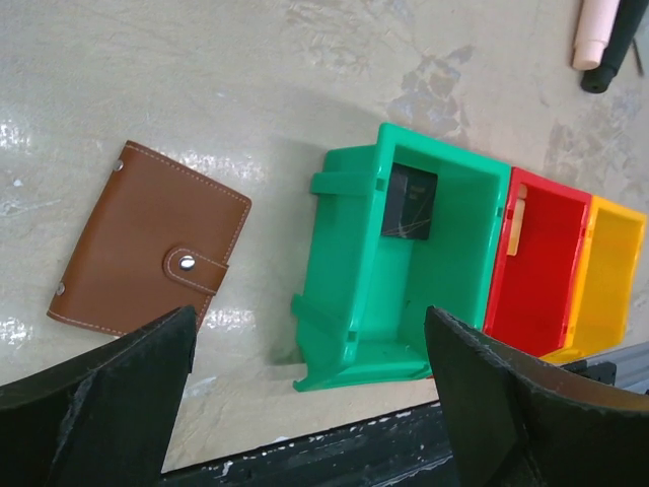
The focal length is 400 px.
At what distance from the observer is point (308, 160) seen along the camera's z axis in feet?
0.941

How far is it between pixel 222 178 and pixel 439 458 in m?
0.348

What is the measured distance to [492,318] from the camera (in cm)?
29.1

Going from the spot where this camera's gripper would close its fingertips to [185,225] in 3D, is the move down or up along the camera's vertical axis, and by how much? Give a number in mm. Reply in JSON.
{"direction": "up", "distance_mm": 37}

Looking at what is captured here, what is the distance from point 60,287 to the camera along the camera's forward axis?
207mm

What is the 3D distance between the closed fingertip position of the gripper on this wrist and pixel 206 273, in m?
0.115

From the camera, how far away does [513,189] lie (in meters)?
0.286

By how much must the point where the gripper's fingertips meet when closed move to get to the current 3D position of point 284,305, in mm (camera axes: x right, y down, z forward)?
(-26, 19, 144)

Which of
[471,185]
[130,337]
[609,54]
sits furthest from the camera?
[609,54]

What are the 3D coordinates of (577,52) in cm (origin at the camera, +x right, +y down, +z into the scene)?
(26.9, -21.2, 42.7)

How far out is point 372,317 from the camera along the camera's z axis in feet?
1.100

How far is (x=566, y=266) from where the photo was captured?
0.353 meters

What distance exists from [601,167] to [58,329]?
0.593m

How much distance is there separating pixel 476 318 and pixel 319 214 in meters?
0.136

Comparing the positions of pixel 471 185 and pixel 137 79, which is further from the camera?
pixel 471 185

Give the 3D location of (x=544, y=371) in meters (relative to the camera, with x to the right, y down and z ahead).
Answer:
(0.045, 0.027, 0.084)

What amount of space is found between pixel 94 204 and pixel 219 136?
84 millimetres

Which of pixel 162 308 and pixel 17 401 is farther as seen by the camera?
pixel 162 308

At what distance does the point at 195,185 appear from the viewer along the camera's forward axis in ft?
0.761

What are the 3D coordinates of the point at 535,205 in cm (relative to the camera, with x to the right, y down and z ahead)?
(19.6, -4.0, 37.6)

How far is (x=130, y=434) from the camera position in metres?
0.097

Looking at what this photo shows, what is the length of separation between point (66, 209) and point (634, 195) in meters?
0.673

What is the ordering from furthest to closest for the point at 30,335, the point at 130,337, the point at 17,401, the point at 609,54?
the point at 609,54, the point at 30,335, the point at 130,337, the point at 17,401

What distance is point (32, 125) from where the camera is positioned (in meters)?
0.202

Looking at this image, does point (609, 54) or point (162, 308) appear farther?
point (609, 54)

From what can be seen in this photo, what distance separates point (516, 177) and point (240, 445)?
282 millimetres

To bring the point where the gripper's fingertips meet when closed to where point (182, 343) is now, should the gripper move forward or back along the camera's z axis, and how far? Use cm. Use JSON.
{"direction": "back", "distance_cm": 1.8}
